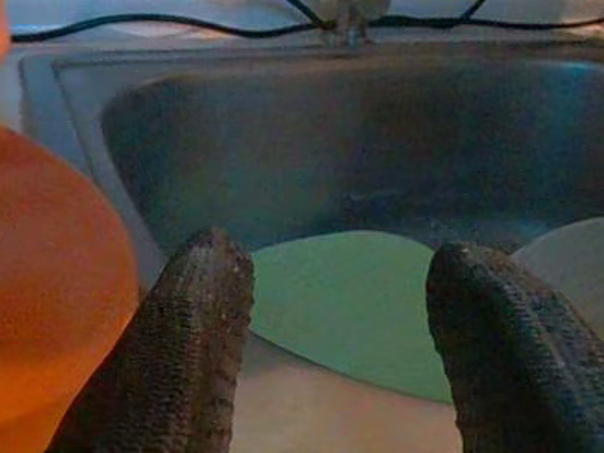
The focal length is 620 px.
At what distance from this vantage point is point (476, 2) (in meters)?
0.597

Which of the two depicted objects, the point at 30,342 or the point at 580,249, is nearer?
the point at 30,342

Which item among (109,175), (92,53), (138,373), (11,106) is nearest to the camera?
(138,373)

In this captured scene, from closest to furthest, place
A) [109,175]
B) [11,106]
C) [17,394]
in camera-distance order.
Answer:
[17,394] → [109,175] → [11,106]

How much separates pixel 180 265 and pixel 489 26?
60.2cm

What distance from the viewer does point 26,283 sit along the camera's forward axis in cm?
15.3

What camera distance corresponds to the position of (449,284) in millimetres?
93

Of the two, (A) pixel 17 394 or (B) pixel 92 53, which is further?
(B) pixel 92 53

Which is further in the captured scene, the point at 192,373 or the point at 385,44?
the point at 385,44

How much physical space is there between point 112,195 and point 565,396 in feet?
0.640

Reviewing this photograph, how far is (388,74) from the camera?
0.491 meters

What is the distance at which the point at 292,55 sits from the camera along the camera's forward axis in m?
0.465

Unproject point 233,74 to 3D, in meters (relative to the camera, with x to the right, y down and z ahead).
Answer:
(-0.049, -0.108, 0.432)

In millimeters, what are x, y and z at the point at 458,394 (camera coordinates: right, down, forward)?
(23, 24, 89)

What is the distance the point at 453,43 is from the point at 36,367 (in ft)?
1.621

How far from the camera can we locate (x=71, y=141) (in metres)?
0.280

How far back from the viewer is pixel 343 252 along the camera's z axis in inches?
18.90

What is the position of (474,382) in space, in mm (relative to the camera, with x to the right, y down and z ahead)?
(23, 21, 82)

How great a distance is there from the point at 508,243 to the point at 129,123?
0.355 m

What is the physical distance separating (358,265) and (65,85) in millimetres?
242

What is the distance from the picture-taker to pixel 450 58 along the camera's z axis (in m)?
0.512

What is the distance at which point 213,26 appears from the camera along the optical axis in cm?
49.1

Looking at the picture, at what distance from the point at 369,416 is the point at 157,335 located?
0.259ft
